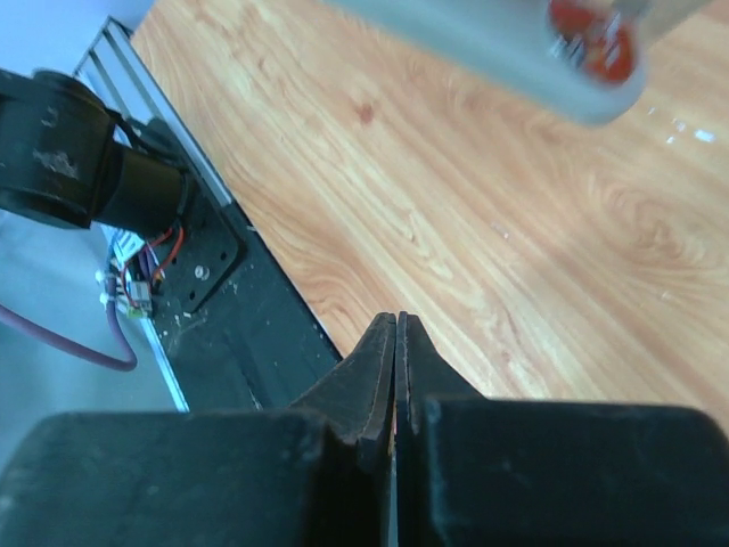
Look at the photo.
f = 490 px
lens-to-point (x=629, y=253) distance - 21.8 cm
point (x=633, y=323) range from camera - 21.2 cm
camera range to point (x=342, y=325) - 30.2 cm
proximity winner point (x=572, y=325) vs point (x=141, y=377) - point (x=572, y=325)
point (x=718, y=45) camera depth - 21.4 cm
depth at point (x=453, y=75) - 29.5 cm
